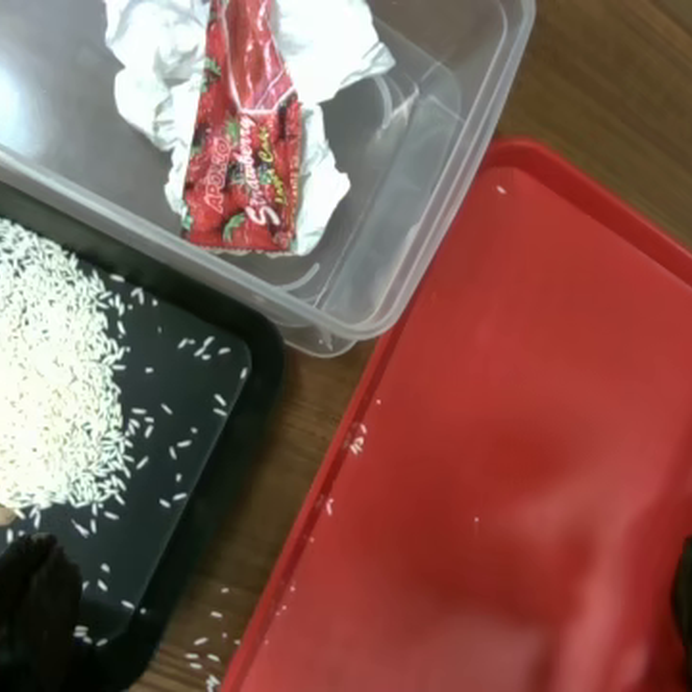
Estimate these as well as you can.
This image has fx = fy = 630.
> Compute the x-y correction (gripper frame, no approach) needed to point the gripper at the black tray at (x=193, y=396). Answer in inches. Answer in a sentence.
Move the gripper 3.7 in left and 3.6 in down.
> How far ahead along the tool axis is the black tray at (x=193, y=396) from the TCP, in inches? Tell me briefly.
Roughly 8.1 in.
